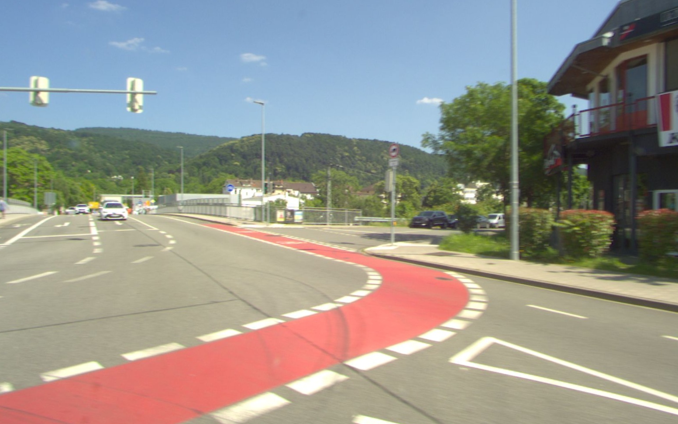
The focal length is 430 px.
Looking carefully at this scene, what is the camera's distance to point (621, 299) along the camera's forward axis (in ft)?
25.4

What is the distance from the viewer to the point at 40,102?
1551cm

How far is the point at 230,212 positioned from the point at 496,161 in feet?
90.1

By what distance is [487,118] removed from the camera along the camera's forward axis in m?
20.0

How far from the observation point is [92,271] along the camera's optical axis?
32.2 ft

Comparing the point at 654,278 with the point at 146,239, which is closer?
the point at 654,278

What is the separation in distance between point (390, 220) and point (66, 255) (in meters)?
29.2

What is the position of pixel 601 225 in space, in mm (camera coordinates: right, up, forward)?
(6832, -331, 11135)

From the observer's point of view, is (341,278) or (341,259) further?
(341,259)

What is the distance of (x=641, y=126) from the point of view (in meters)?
15.1

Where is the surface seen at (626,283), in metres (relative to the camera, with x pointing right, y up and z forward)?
(5.95, -1.42, 8.88)

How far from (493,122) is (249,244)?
12555 millimetres

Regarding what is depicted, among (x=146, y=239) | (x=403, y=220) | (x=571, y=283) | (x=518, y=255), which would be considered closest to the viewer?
(x=571, y=283)

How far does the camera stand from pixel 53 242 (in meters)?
17.6

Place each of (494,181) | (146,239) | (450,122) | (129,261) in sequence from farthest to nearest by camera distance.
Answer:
(494,181) → (450,122) → (146,239) → (129,261)

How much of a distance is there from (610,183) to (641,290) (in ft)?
32.4

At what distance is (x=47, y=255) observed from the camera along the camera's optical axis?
43.1 feet

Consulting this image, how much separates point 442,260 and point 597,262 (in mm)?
3946

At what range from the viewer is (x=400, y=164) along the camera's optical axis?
693 inches

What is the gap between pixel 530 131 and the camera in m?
19.2

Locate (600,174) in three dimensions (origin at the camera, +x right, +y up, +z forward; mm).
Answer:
(10963, 1522, 17930)

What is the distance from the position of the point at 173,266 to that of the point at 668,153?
14.7 meters
